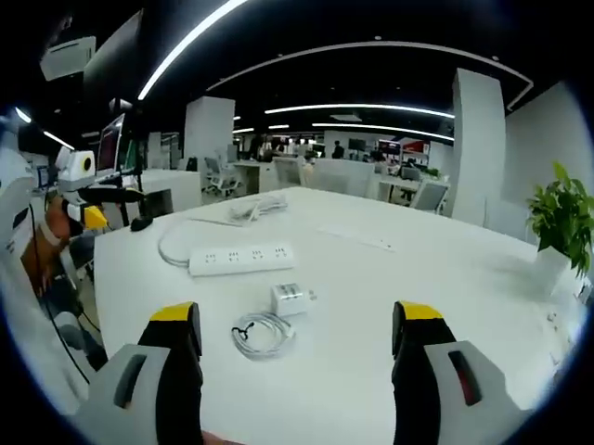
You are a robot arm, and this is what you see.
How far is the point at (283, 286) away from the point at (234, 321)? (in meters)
0.091
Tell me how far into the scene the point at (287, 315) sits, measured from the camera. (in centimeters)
26.7
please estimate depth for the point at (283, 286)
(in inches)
11.1
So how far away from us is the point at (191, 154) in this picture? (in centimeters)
417.2
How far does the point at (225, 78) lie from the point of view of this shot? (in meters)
3.351
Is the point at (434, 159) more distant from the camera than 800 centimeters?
no
